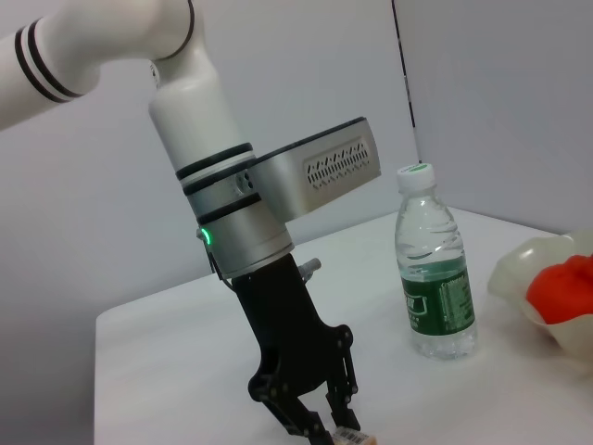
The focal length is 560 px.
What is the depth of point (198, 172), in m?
0.376
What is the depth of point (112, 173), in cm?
84.0
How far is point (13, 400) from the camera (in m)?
0.859
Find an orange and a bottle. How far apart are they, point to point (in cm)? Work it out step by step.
Orange: at (560, 284), depth: about 49.5 cm
Bottle: at (435, 278), depth: about 49.3 cm
Gap across the image: about 10.8 cm
Depth gap = 49.5 - 49.3 = 0.2 cm
Total distance = sqrt(gap across the image^2 + depth gap^2) = sqrt(10.8^2 + 0.2^2) = 10.8 cm
